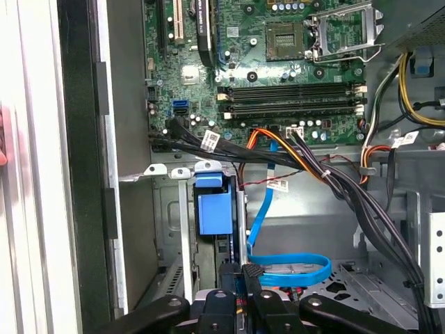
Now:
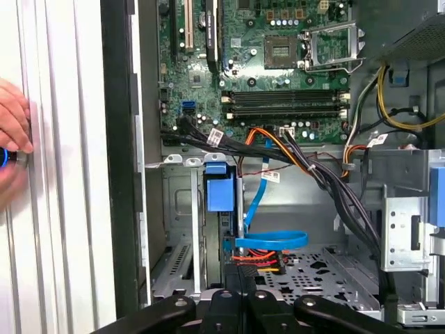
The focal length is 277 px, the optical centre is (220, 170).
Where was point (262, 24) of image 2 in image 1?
[262, 10]
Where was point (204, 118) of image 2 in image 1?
[198, 119]
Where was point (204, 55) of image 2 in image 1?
[196, 46]
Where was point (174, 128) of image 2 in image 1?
[165, 131]
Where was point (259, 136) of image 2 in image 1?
[262, 138]
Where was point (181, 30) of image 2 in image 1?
[169, 19]
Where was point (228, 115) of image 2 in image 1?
[226, 114]
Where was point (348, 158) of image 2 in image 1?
[367, 162]
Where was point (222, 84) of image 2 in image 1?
[218, 80]
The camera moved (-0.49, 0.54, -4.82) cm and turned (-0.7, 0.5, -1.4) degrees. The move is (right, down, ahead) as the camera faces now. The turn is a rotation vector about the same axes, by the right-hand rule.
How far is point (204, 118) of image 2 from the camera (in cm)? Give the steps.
Match in image 1: (198, 119)
Lens distortion: small
Without the rotation = (198, 119) rotated by (0.7, -0.5, 1.4) degrees = (197, 115)
Disparity in x = 197 - 204 = -7 px, too small to triangulate
Estimated depth ~ 35.8 cm
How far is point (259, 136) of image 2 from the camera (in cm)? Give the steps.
Match in image 1: (262, 138)
Lens distortion: small
Without the rotation = (262, 138) rotated by (0.7, -0.5, 1.4) degrees = (260, 136)
Disparity in x = 260 - 259 = 1 px, too small to triangulate
Estimated depth ~ 36.1 cm
